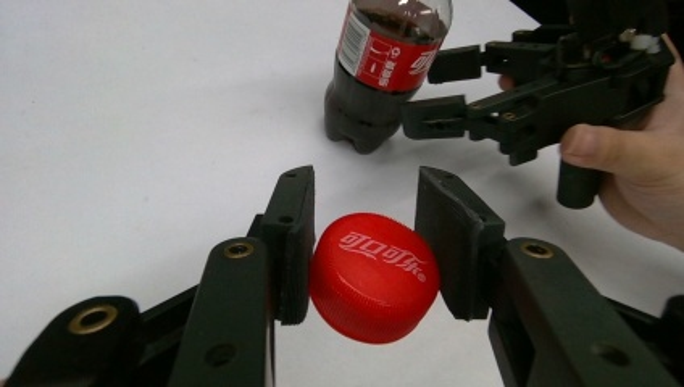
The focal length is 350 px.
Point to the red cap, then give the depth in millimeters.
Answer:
[375, 274], 84 millimeters

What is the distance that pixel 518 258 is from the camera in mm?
70

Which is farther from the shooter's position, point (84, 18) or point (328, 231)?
point (84, 18)

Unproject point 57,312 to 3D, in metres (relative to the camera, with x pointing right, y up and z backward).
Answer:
(-0.134, -0.056, -0.163)

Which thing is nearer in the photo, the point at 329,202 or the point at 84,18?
the point at 329,202

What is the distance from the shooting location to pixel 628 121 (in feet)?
0.62

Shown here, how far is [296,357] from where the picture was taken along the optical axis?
0.18 m

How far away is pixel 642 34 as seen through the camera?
0.17 metres

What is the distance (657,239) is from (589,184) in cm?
5.0

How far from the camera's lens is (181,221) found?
0.20 metres

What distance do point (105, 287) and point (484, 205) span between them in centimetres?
18.2

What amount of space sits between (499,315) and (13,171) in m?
0.25

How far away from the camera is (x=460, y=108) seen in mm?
197

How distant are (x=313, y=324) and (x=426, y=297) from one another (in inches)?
4.65

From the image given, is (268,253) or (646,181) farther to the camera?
(646,181)

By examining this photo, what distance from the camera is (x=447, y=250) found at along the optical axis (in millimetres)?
93

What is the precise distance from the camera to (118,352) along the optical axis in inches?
2.12

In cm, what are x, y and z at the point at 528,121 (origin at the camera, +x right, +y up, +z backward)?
(9.8, 3.8, -18.4)
